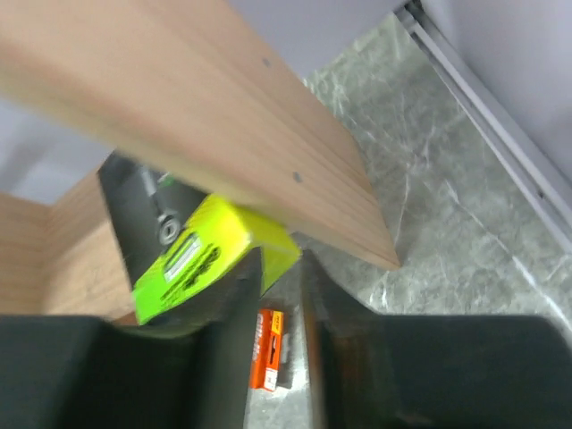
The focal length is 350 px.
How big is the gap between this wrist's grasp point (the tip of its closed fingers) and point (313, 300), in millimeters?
60

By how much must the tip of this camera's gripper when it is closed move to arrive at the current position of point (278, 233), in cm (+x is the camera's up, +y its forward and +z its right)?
(0.5, 7.3, -0.4)

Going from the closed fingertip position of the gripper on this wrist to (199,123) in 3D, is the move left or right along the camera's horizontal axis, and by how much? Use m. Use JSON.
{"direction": "left", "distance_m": 0.043}

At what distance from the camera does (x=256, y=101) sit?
0.256 metres

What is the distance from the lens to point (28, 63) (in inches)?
4.51

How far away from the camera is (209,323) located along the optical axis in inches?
2.85

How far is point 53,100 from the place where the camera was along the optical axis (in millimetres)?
122

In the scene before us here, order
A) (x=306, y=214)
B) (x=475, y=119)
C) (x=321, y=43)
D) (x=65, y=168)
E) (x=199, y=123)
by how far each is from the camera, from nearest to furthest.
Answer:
1. (x=199, y=123)
2. (x=306, y=214)
3. (x=475, y=119)
4. (x=321, y=43)
5. (x=65, y=168)

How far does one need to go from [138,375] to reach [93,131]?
119mm

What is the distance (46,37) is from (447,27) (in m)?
0.484

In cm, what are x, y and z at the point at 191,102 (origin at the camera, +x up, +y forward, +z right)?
(5.8, 18.3, -5.3)

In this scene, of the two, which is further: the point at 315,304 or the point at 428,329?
the point at 315,304

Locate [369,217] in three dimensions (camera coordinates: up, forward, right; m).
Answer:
(-0.005, 0.385, 0.084)

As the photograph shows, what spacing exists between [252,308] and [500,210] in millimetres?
337

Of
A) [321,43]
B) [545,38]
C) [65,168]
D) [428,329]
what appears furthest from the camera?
[65,168]

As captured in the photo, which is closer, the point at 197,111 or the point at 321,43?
the point at 197,111

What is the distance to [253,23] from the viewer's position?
1.619 feet

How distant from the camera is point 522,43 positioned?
304 mm

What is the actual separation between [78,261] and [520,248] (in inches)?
18.76

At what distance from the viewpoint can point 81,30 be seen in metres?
0.139

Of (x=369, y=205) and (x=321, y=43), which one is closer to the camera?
(x=369, y=205)

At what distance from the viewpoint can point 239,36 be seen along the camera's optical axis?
28.6 centimetres

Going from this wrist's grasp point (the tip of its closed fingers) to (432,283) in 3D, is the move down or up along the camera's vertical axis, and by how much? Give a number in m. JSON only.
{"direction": "down", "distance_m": 0.059}

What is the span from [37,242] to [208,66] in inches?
15.60

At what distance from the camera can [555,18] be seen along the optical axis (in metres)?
0.249

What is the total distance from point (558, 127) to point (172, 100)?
0.347 metres

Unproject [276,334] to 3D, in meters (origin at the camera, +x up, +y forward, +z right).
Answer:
(-0.157, 0.453, -0.021)
